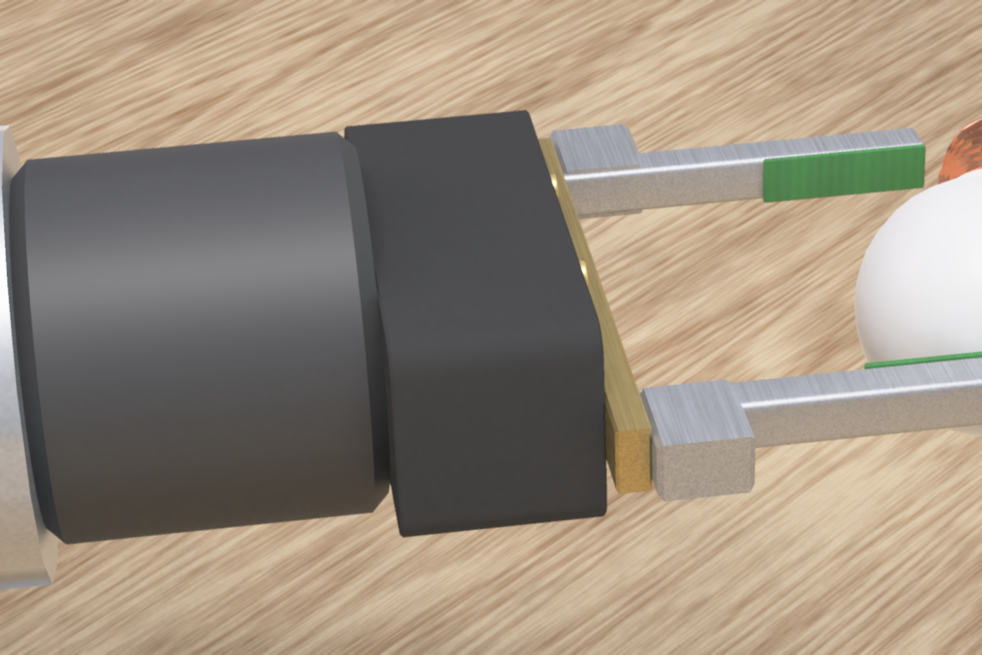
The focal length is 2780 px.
depth at the surface at (77, 292) - 45.5 centimeters
the surface at (726, 139) depth from viewpoint - 84.8 centimeters
the surface at (551, 265) depth - 46.7 centimeters
